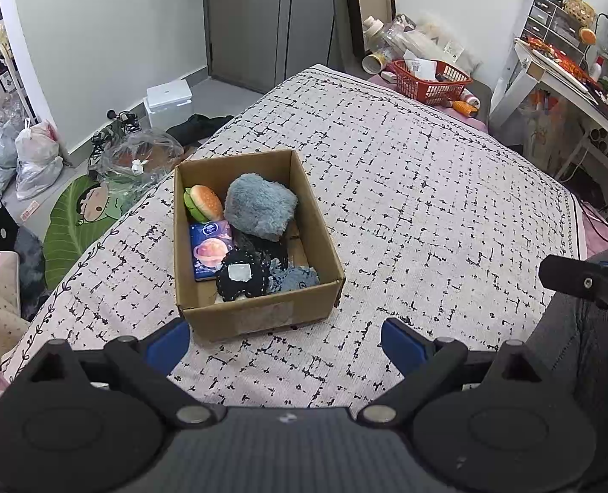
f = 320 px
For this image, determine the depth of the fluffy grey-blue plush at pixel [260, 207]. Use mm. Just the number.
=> 357
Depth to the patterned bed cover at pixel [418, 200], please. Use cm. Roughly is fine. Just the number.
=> 50
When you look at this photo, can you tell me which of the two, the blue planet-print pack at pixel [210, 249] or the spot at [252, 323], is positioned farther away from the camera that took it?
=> blue planet-print pack at pixel [210, 249]
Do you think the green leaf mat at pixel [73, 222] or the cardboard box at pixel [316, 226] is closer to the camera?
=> cardboard box
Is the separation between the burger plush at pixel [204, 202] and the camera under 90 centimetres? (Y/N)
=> Y
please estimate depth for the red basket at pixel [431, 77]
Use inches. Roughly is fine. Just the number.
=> 27
